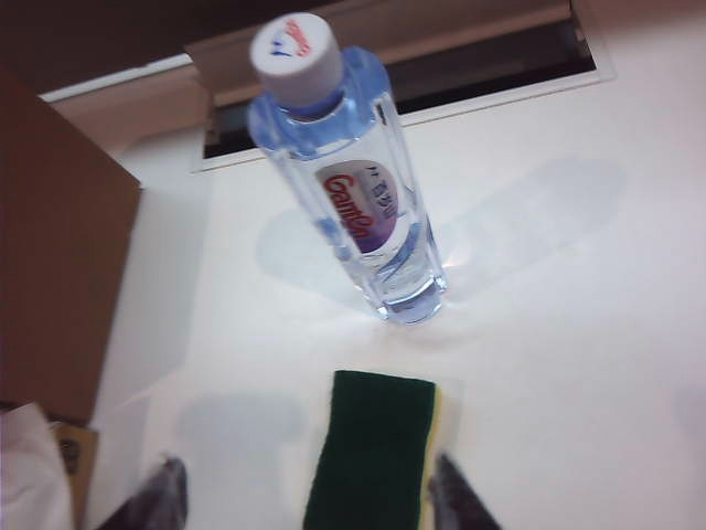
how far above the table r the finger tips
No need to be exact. 26 cm.
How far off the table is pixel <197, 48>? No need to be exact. 5 cm.
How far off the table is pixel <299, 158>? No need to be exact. 20 cm.
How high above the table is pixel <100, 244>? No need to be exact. 4 cm.
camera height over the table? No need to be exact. 35 cm.
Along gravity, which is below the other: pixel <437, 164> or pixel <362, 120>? Pixel <437, 164>.
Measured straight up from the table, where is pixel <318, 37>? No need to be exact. 24 cm.
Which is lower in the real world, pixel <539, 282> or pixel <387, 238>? Pixel <539, 282>.
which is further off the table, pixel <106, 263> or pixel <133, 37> Pixel <133, 37>.
